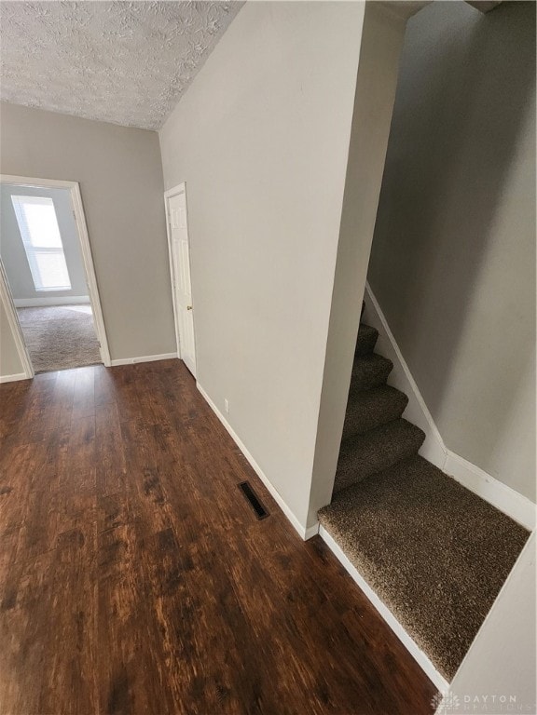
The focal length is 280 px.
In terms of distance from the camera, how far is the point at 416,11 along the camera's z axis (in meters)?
0.82

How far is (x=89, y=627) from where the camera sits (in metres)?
1.19

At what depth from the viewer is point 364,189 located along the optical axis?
3.26 feet

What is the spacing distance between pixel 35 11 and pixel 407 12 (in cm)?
183

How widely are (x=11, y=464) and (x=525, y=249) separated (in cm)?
349

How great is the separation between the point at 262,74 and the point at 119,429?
261 cm

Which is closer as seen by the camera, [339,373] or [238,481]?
[339,373]

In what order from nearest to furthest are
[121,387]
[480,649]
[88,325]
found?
[480,649]
[121,387]
[88,325]

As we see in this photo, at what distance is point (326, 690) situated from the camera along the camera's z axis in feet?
3.41

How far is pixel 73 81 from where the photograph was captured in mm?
2072

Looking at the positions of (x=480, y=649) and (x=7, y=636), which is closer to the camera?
(x=480, y=649)

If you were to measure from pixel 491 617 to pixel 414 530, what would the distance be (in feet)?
2.90

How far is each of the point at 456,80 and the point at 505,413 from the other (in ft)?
6.20

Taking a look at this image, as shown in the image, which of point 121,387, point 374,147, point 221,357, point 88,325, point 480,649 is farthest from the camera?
point 88,325

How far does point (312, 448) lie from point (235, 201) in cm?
151

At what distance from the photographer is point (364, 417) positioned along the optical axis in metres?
1.91

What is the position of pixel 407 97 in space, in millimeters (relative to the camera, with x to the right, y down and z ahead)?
(910, -1701, 1812)

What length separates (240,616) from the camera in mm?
1241

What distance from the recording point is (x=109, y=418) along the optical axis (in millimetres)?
2602

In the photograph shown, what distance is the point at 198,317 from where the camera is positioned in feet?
9.11

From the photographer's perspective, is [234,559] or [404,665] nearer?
[404,665]

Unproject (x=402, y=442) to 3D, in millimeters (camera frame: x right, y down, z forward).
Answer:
(918, 585, 1905)

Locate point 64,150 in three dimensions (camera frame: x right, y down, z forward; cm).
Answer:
(-205, -209, 280)
